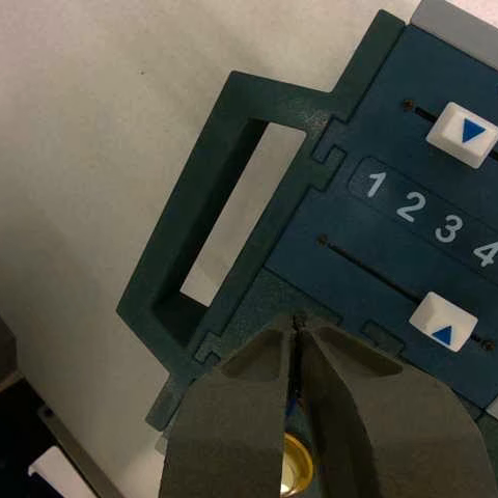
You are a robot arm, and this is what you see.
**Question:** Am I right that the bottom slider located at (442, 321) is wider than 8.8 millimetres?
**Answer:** Yes

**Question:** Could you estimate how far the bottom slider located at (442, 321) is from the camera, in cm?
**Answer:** That's 14.8 centimetres.

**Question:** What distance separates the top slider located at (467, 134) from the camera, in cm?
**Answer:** 13.2 centimetres.

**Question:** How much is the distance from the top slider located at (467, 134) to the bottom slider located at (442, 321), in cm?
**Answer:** It comes to 6.1 centimetres.

